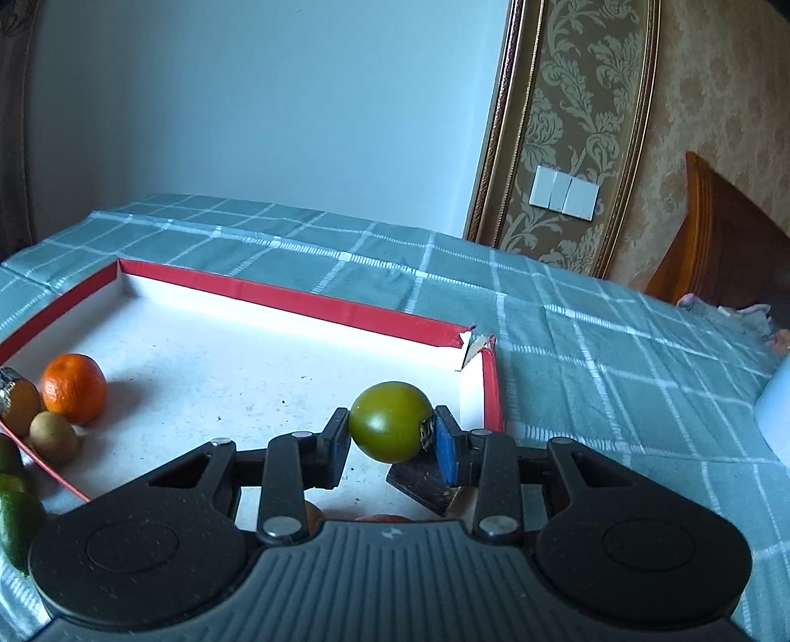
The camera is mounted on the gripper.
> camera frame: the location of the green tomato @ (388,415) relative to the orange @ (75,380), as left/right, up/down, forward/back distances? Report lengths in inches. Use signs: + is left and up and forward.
(-6.8, -0.1, -0.7)
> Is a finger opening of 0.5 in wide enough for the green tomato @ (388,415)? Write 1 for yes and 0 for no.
0
